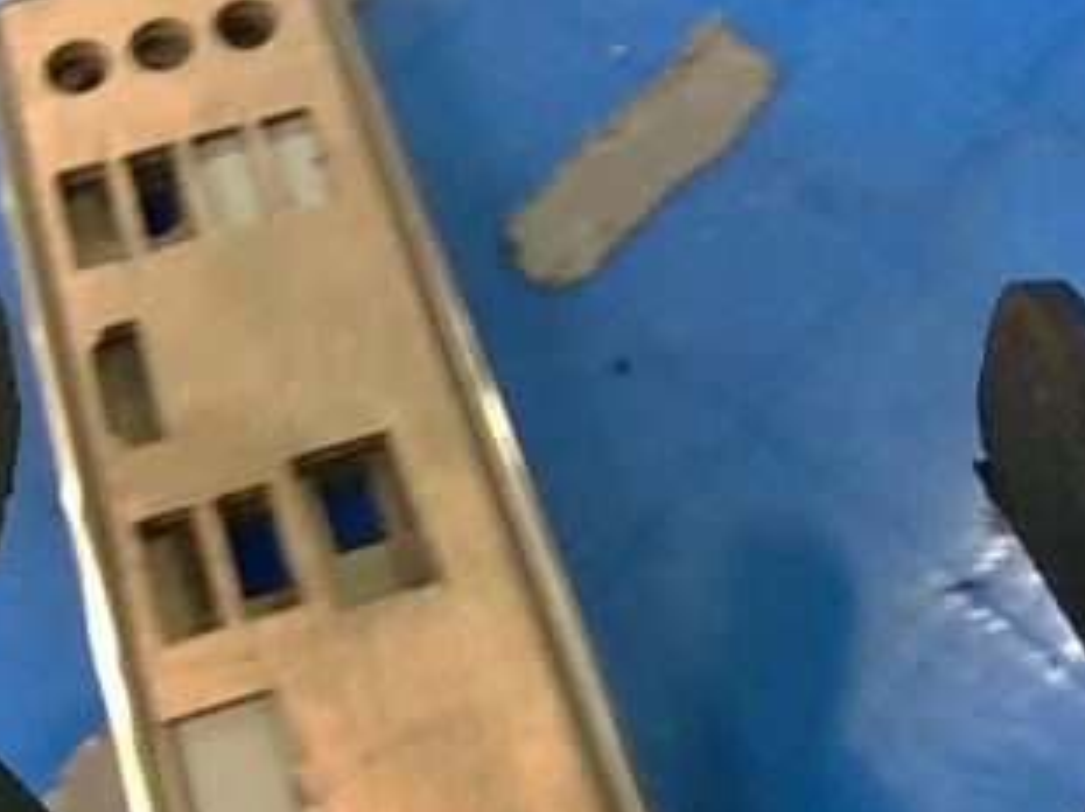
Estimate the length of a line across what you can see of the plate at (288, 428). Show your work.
True size ≈ 4.7 cm
Opposite edges: (70, 533), (508, 424)
Size in pixels = √((508 − 70)² + (533 − 424)²) = 451 px
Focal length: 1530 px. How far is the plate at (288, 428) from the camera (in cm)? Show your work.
Distance from the camera = focal length × true size / size in pixels = 1530 × 4.7 / 451 = 15.9 cm
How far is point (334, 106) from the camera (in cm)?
18.4
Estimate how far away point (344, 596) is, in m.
0.156
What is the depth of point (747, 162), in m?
0.198
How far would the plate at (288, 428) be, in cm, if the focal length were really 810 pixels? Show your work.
Distance from the camera = focal length × true size / size in pixels = 810 × 4.7 / 451 = 8.4 cm
